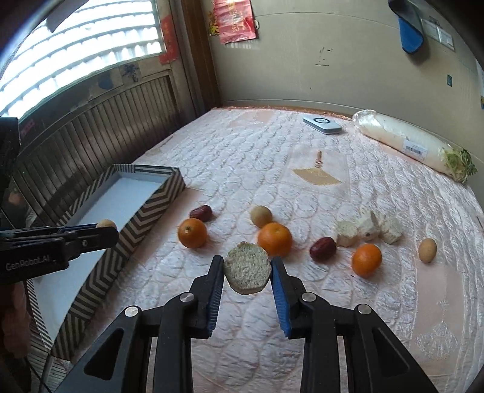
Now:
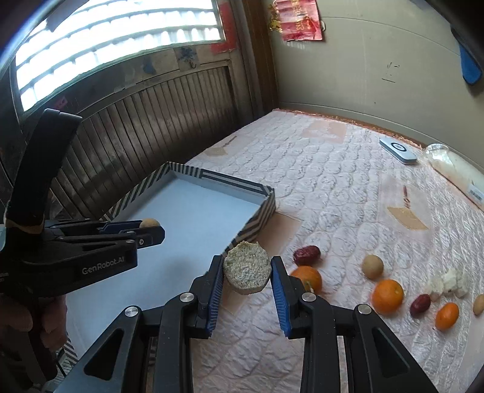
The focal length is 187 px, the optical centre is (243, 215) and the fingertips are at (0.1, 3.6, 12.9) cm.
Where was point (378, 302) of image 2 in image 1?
[261, 244]
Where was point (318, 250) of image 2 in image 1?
[209, 208]
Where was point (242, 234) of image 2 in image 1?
[147, 204]
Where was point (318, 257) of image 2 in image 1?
[209, 214]
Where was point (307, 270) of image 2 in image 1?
[191, 220]
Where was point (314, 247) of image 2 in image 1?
[205, 206]
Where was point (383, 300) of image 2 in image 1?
[263, 241]
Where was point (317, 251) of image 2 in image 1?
[208, 209]
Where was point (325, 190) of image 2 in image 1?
[232, 165]
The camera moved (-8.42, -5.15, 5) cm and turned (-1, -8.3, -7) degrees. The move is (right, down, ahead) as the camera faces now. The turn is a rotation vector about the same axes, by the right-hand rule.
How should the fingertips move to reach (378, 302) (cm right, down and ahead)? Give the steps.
Same point in image 1: (261, 244)
Lens distortion: too large to triangulate
Depth by eye: about 12.1 cm
Right of the camera: about 12.1 cm
Down from the camera: about 7.8 cm
From the fingertips = (right, down, depth) - fingertips = (12.1, 7.8, 12.1) - (0.1, 3.6, 12.9) = (12.0, 4.2, -0.8) cm
Between the fingers? no
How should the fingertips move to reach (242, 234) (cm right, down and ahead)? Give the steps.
Same point in image 1: (147, 204)
Lens distortion: too large to triangulate
Depth by eye: about 18.2 cm
Right of the camera = (x - centre x) * depth / focal length = (242 - 243) * 18.2 / 187 = -0.1 cm
Down from the camera = (y - centre y) * depth / focal length = (234 - 215) * 18.2 / 187 = 1.8 cm
From the fingertips = (right, down, depth) - fingertips = (-0.1, 1.8, 18.2) - (0.1, 3.6, 12.9) = (-0.2, -1.8, 5.3) cm
Between the fingers? no
